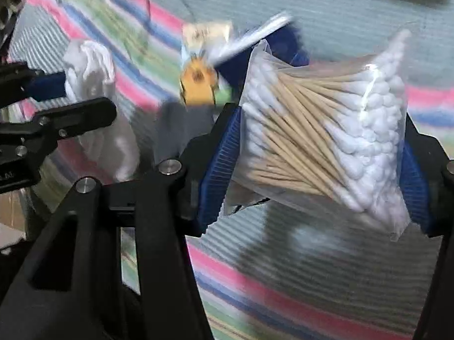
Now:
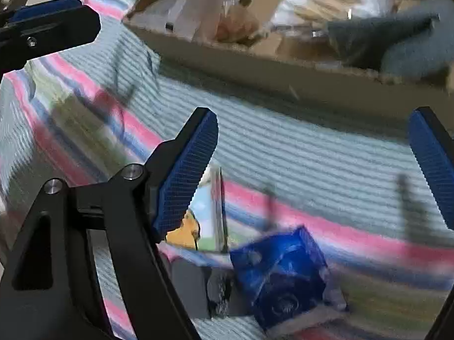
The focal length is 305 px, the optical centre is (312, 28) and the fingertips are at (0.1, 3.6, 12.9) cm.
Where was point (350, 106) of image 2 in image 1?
out of view
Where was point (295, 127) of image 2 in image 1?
out of view
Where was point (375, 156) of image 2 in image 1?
[372, 12]
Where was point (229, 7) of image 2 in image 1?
out of view
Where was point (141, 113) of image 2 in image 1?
[168, 0]
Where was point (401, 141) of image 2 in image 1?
out of view
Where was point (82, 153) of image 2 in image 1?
[108, 41]
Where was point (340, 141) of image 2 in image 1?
[344, 0]
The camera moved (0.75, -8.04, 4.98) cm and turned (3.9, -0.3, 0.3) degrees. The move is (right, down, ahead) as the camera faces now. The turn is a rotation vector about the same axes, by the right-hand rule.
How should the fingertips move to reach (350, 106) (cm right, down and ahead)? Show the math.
Match in image 1: out of view, so can't triangulate
Estimated depth ~ 18.8 cm
Right of the camera = (x - centre x) * depth / focal length = (350 - 312) * 18.8 / 305 = 2.3 cm
Down from the camera = (y - centre y) * depth / focal length = (106 - 28) * 18.8 / 305 = 4.8 cm
From the fingertips = (right, down, depth) - fingertips = (2.3, 4.8, 18.8) - (0.1, 3.6, 12.9) = (2.2, 1.2, 5.9) cm
Between the fingers? no
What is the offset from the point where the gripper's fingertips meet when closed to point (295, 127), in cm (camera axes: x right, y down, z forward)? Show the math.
Match in image 1: out of view, so can't triangulate
Estimated depth ~ 20.1 cm
Right of the camera ~ -1.2 cm
Down from the camera ~ 6.7 cm
From the fingertips = (right, down, depth) - fingertips = (-1.2, 6.7, 20.1) - (0.1, 3.6, 12.9) = (-1.3, 3.1, 7.2) cm
Between the fingers? no
